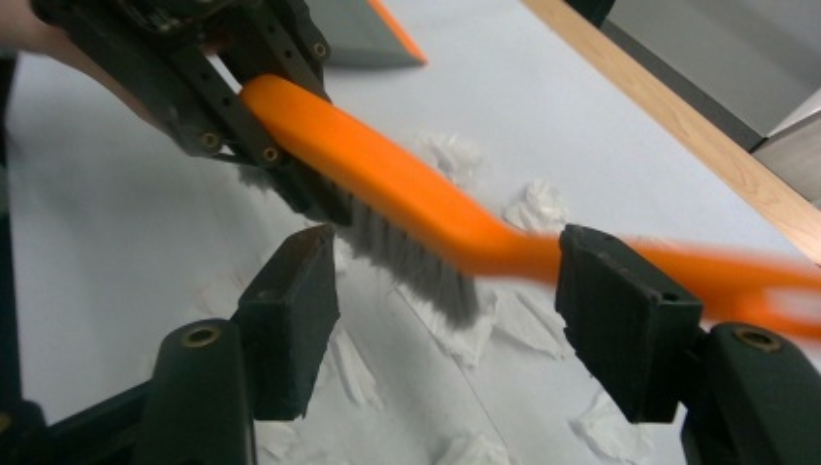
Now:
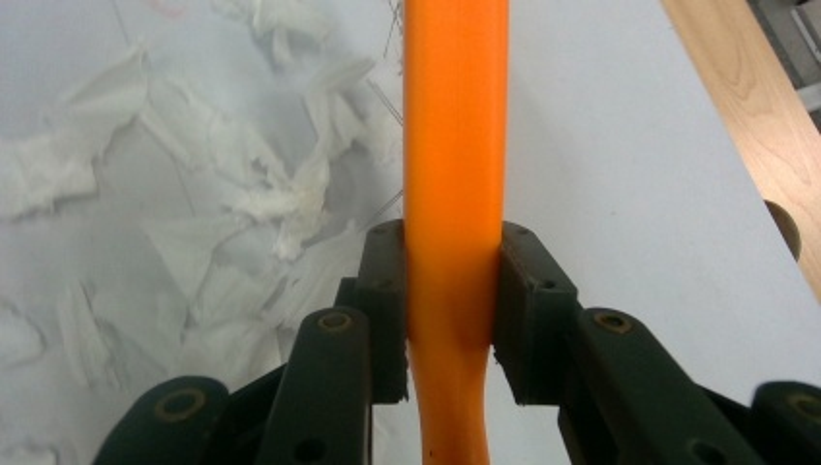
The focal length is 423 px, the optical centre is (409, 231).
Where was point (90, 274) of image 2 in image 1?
[349, 325]
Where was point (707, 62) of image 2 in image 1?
[718, 173]
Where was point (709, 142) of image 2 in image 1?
[746, 218]
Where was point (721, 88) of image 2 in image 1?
[735, 187]
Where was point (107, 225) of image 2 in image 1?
[356, 292]
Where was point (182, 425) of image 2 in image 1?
on the gripper
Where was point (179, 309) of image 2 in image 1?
[413, 347]
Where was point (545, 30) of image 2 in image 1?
[606, 158]
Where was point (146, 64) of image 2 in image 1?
hidden
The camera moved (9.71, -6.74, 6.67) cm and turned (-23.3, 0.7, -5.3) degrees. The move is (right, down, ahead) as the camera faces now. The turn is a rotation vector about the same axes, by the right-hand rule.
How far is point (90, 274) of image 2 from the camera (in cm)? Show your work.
In image 1: (349, 325)
Lens distortion: small
With the camera's turn undone = (349, 325) rotated by (23.3, -0.7, 5.3) degrees = (344, 145)
Shift in x = 344 − 90 = 254 px
Pixels from centre = 344 − 409 = -65 px
Depth = (focal length × move right − pixels from centre × move ahead) / shift = (423 × 9.71 − (-65) × 6.67) / 254 = (4107.33 − (-433.55)) / 254 = 4540.88 / 254 = 17.9 cm
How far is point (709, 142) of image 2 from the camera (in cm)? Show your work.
In image 1: (746, 218)
Lens distortion: small
With the camera's turn undone = (746, 218) rotated by (23.3, -0.7, 5.3) degrees = (774, 70)
Shift in y = 70 − 142 = -72 px
Pixels from centre = 70 − 231 = -161 px
Depth = (focal length × move down − pixels from centre × move ahead) / shift = (423 × (-6.74) − (-161) × 6.67) / (-72) = (-2851.02 − (-1073.87)) / (-72) = -1777.15 / (-72) = 24.7 cm
